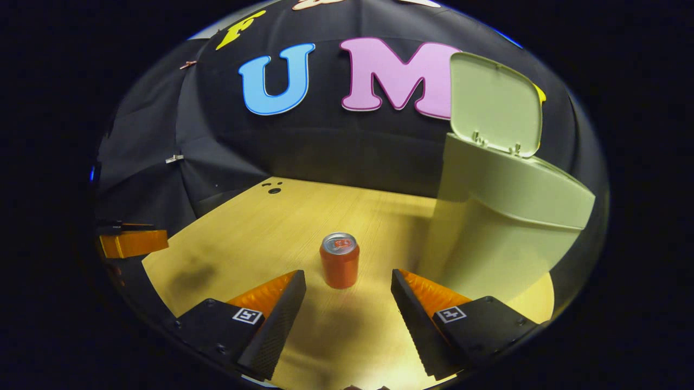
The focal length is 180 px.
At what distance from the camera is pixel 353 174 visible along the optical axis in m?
0.635

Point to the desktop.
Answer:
(261, 228)

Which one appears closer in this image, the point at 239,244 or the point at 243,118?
the point at 239,244

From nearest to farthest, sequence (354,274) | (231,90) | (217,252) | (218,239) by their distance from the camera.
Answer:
(354,274) < (217,252) < (218,239) < (231,90)

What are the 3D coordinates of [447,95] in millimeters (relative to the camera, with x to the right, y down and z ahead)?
(269, -323, 325)

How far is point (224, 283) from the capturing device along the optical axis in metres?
0.266

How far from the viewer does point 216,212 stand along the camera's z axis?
509mm

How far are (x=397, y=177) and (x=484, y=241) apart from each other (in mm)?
486

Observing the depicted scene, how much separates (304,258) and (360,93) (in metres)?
0.512

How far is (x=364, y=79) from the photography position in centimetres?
37.1

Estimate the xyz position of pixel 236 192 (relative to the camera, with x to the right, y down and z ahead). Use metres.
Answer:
(-0.608, -0.050, 0.811)

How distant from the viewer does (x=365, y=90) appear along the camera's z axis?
39.3 cm

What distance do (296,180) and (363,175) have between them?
0.340 metres

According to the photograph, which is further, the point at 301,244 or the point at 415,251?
the point at 301,244

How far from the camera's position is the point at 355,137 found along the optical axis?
0.517 metres

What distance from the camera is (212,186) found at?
0.728 meters

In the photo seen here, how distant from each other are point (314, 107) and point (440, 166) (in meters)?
0.453

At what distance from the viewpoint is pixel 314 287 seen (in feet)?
0.956

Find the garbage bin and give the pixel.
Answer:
(504, 232)
